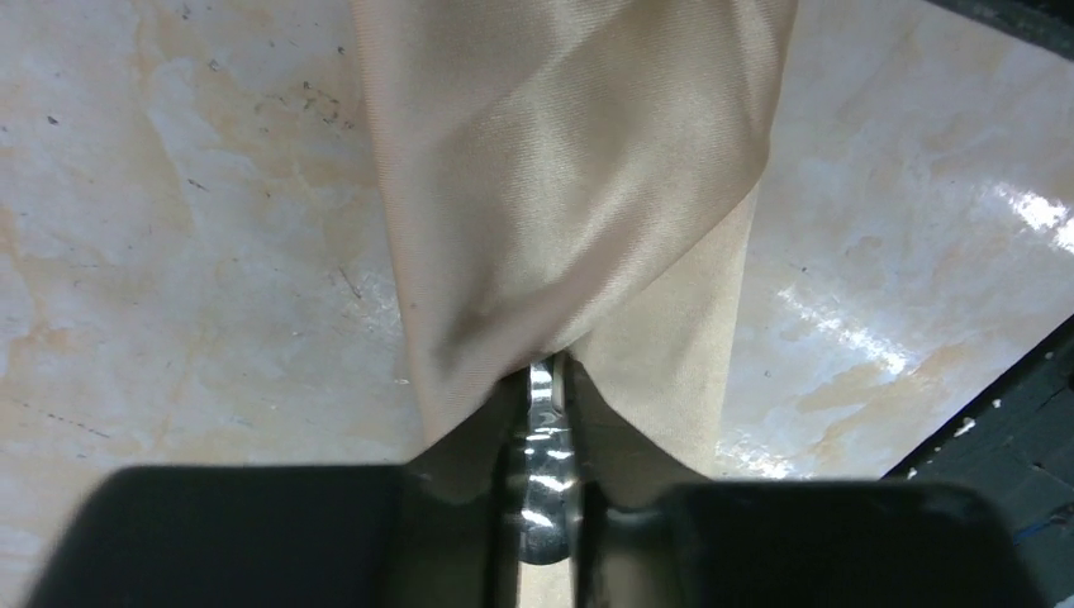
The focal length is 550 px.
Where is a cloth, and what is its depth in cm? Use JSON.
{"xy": [571, 113], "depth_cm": 11.7}
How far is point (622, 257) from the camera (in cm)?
12.9
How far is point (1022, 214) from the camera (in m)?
0.145
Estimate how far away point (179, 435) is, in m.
0.159
